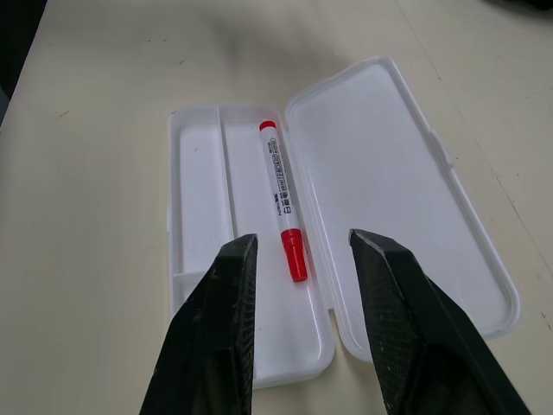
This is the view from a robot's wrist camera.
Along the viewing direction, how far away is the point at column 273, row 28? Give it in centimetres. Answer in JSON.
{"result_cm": 33.9}

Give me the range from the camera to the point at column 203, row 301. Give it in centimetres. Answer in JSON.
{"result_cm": 6.8}

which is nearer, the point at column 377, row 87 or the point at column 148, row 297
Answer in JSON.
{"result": "point at column 148, row 297"}

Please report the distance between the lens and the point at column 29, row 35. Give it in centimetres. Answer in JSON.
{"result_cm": 30.5}

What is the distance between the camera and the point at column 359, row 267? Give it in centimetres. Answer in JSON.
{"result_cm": 9.6}

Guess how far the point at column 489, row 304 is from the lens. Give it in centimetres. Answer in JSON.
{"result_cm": 15.9}

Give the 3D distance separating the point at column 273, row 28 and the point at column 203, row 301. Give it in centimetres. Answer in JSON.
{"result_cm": 33.6}

